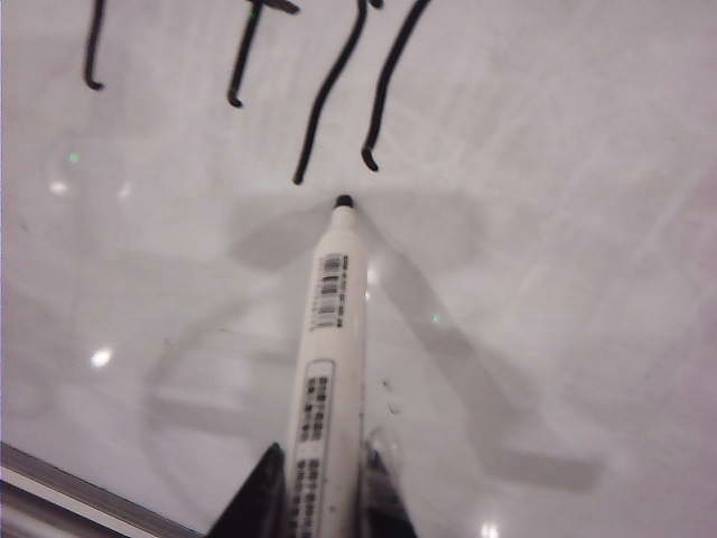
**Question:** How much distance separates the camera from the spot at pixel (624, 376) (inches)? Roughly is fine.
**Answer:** 7 in

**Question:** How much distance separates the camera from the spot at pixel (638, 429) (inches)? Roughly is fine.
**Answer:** 7 in

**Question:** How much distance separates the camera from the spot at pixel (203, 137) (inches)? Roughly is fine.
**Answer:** 6 in

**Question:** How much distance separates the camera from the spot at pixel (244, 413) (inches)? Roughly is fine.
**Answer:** 9 in

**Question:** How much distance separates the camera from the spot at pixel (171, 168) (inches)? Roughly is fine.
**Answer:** 7 in

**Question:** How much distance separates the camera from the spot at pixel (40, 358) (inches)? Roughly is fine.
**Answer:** 9 in

